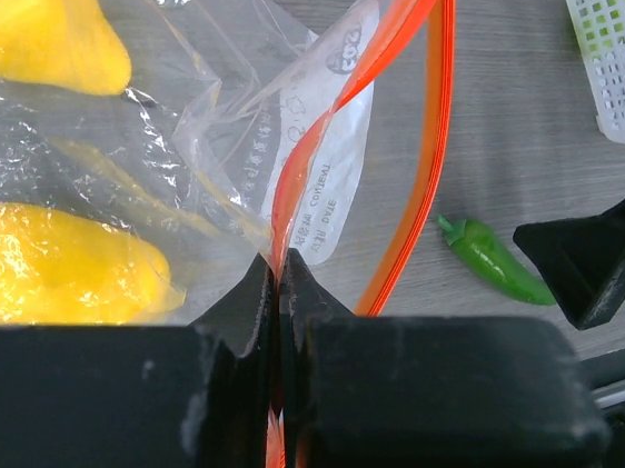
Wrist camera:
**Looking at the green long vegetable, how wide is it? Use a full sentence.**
The estimated width of the green long vegetable is 28 mm.

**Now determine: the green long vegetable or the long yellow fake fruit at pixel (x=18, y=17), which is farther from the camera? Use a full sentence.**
Of the green long vegetable and the long yellow fake fruit at pixel (x=18, y=17), the one sitting further away is the green long vegetable.

